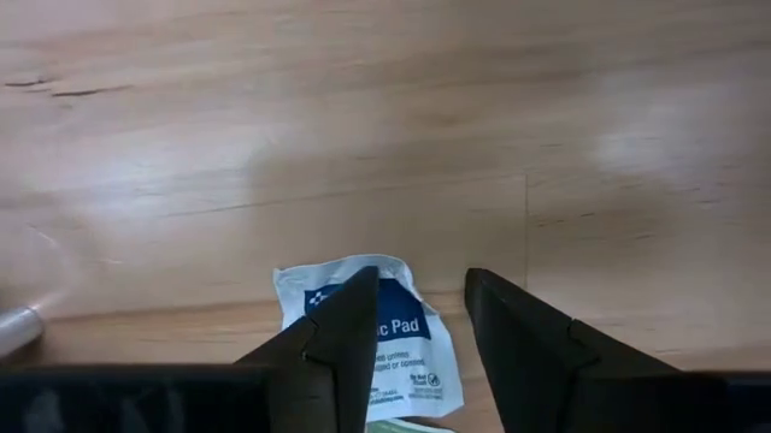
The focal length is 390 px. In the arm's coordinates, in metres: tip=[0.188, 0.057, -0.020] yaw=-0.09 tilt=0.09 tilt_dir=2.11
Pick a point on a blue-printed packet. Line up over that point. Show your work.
Blue-printed packet: at (416, 379)
Spot straight below the gripper: (424, 287)
Error right in the picture ≈ -0.002 m
Error up in the picture ≈ -0.022 m
Picture right, in the arm's axes = (cos(yaw), sin(yaw)) = (cos(-0.09), sin(-0.09)) = (0.996, -0.090)
Picture up, in the arm's axes = (-sin(yaw), cos(yaw)) = (0.090, 0.996)
Move = error right × picture right + error up × picture up = -0.002 × (0.996, -0.090) + (-0.022) × (0.090, 0.996) = (-0.004, -0.022) m
New position = tip + move = (0.188, 0.057) + (-0.004, -0.022) = (0.184, 0.035) m
Length of the move = √((-0.004)² + (-0.022)²) = 0.022 m
Lined up before the move (within 0.02 m)? 0.022 ≥ 0.02, so no
